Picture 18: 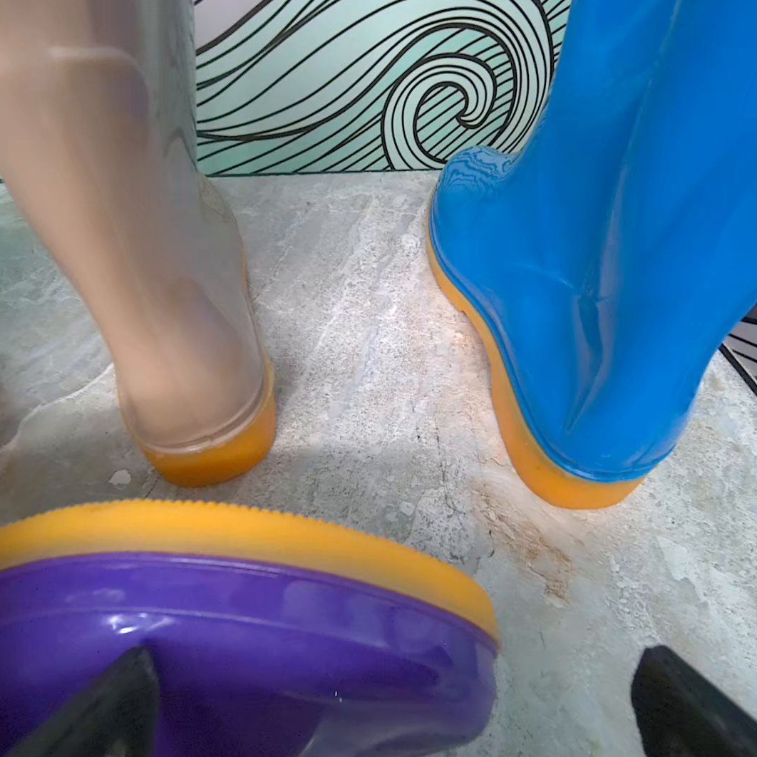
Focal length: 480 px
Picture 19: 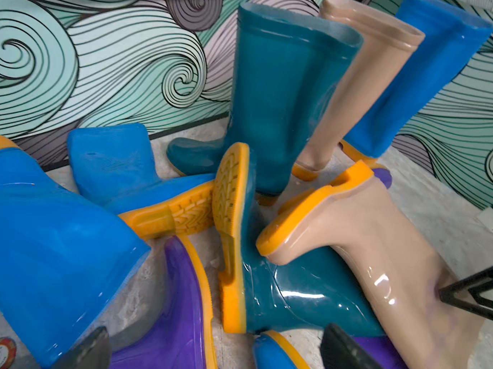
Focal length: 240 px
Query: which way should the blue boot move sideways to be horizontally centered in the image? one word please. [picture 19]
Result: right
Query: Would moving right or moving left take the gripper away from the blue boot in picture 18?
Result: left
